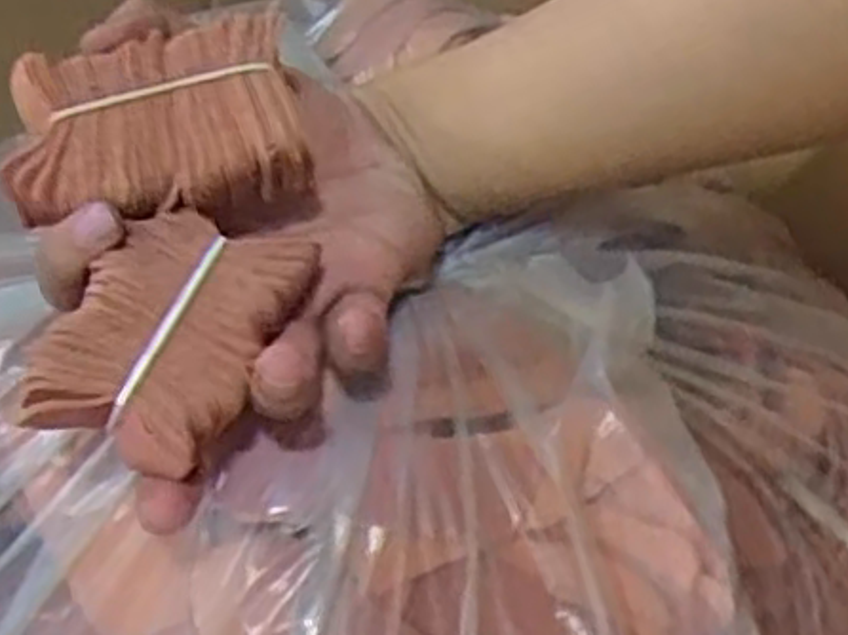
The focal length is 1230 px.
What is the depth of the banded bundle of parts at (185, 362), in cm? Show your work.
Edge pixels: (275, 237), (145, 475)
Actual size ≈ 7.3 cm
Size in pixels = √((275 - 145)² + (475 - 237)²) = 271 px
Distance = focal length · actual size / size in pixels = 1230 · 7.3 / 271 = 33.1 cm
